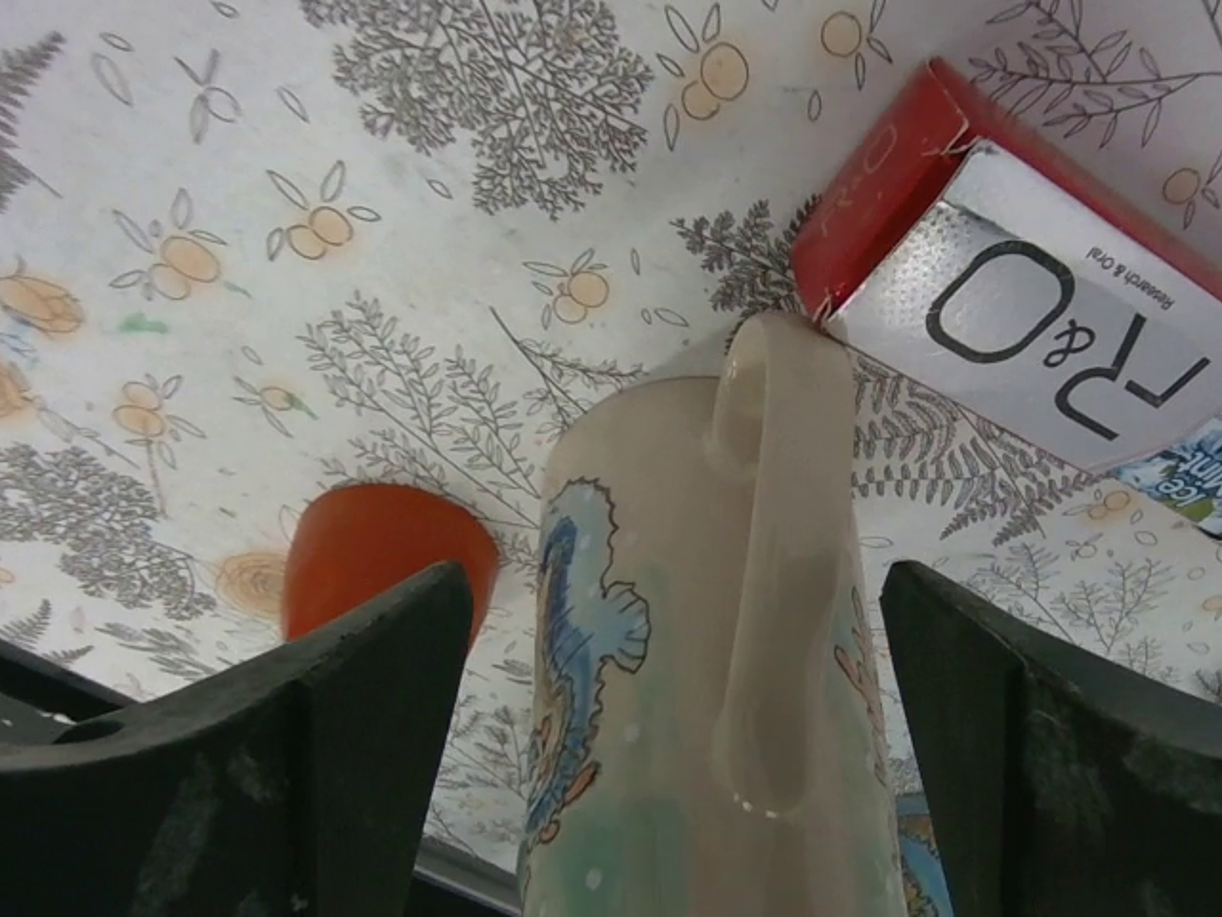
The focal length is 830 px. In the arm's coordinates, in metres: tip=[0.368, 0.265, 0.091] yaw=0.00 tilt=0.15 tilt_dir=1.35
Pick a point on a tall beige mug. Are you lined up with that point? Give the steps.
Tall beige mug: at (715, 810)
Going straight down, the gripper lands at: (667, 324)
Error right in the image ≈ 0.006 m
Error up in the image ≈ -0.029 m
Image right, in the arm's axes = (cos(yaw), sin(yaw)) = (cos(0.00), sin(0.00)) = (1.000, 0.000)
Image up, in the arm's axes = (-sin(yaw), cos(yaw)) = (0.000, 1.000)
Move = error right · image right + error up · image up = 0.006 · (1.000, 0.000) + (-0.029) · (0.000, 1.000) = (0.006, -0.029) m
Target = tip + move = (0.368, 0.265) + (0.006, -0.029) = (0.374, 0.236) m
Length of the move = √(0.006² + (-0.029)²) = 0.030 m
Lined up (within 0.02 m)? 0.030 ≥ 0.02, so no
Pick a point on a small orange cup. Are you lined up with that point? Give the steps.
Small orange cup: at (382, 530)
Going straight down, the gripper lands at: (667, 324)
Error right in the image ≈ -0.084 m
Error up in the image ≈ -0.059 m
Image right, in the arm's axes = (cos(yaw), sin(yaw)) = (cos(0.00), sin(0.00)) = (1.000, 0.000)
Image up, in the arm's axes = (-sin(yaw), cos(yaw)) = (0.000, 1.000)
Move = error right · image right + error up · image up = -0.084 · (1.000, 0.000) + (-0.059) · (0.000, 1.000) = (-0.084, -0.059) m
Target = tip + move = (0.368, 0.265) + (-0.084, -0.059) = (0.284, 0.206) m
Length of the move = √((-0.084)² + (-0.059)²) = 0.103 m
Lined up (within 0.02 m)? 0.103 ≥ 0.02, so no
